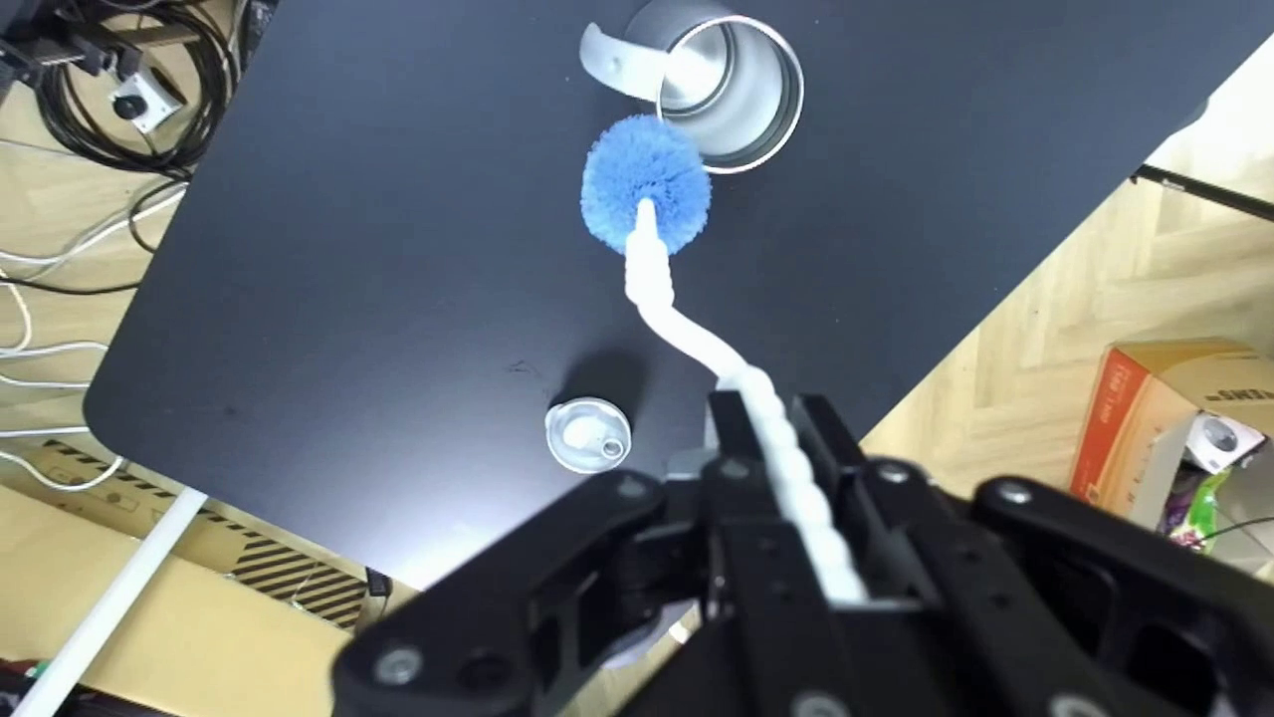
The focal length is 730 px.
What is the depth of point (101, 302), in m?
1.457
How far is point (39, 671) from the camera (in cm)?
124.0
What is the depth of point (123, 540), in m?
1.452
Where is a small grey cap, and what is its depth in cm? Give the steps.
Location: (588, 434)
Edges: (547, 442), (630, 428)
Span in the image = √((630 − 547)² + (442 − 428)²) = 84 px
Physical span ≈ 8.8 cm
Distance from the camera = focal length × physical span ÷ span in the image = 730 × 8.8 ÷ 84 = 76.5 cm
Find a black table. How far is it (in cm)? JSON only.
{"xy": [377, 269], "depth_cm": 68.2}
